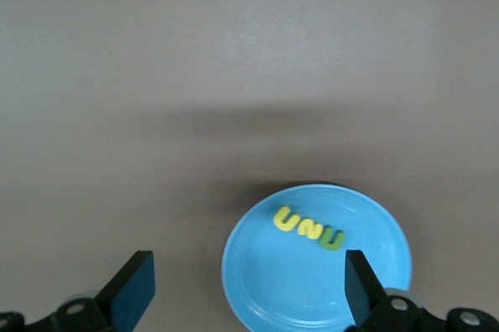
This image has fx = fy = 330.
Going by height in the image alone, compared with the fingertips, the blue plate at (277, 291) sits lower.
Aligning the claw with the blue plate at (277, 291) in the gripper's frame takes 1.7 centimetres to the right and 13.0 centimetres down.
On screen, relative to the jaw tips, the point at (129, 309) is lower.
